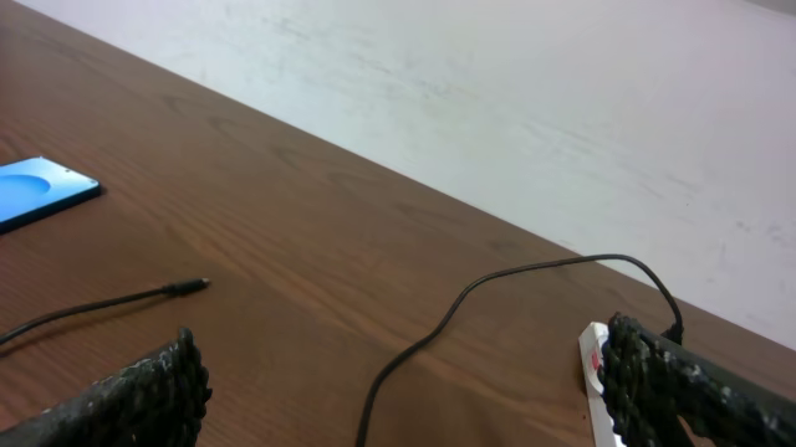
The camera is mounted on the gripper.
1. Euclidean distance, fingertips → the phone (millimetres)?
approx 395mm
